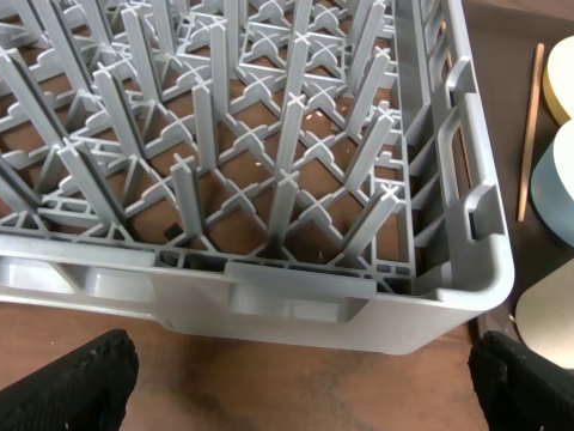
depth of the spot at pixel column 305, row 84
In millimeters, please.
Approximately 326 mm
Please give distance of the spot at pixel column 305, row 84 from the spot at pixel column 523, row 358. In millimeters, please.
Approximately 290 mm
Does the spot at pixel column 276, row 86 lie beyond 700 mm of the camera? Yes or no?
No
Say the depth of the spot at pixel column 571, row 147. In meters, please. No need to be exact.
Approximately 0.29 m
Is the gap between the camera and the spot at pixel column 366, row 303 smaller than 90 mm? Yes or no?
No
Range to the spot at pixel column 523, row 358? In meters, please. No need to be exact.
Approximately 0.07 m
